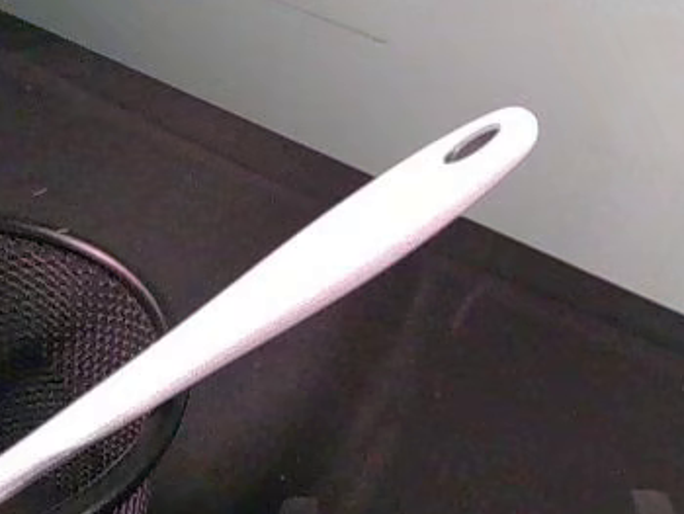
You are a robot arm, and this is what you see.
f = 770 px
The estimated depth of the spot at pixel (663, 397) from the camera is 32.9 cm.
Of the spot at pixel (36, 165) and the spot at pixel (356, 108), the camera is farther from the spot at pixel (356, 108).
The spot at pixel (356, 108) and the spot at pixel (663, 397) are 49.3 cm apart.
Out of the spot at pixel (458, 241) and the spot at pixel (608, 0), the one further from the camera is the spot at pixel (608, 0).
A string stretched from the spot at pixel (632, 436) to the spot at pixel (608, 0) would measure 42.3 cm.
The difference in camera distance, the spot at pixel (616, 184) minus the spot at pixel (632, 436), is 37.5 cm.
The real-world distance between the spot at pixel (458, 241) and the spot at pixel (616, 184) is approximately 35.9 cm.
